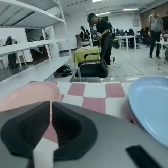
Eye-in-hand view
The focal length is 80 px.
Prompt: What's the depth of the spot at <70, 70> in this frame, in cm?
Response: 182.6 cm

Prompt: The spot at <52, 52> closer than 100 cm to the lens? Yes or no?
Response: no

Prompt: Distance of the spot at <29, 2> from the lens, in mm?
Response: 629 mm

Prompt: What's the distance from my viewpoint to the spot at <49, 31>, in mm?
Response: 1502 mm

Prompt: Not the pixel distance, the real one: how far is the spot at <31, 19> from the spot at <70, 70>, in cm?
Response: 134.5 cm

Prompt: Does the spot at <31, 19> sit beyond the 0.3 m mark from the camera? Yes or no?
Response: yes

